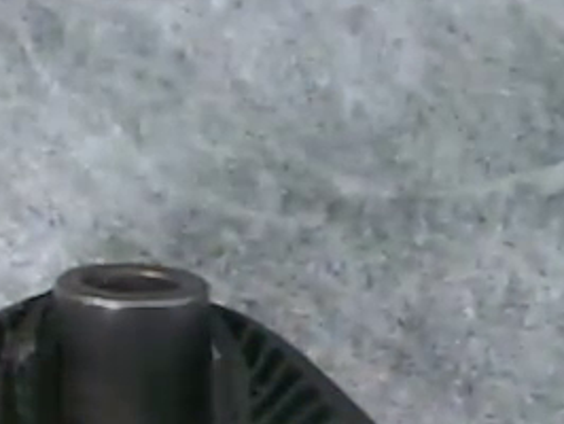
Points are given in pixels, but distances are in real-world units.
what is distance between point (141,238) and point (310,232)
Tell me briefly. They're about 23 mm apart.
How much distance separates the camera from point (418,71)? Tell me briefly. Around 130 mm.
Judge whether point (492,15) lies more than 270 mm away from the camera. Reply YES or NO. NO.
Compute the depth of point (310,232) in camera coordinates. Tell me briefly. Roughly 128 mm.
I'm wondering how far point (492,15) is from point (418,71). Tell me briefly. 12 mm or so.
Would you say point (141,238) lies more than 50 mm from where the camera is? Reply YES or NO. YES.
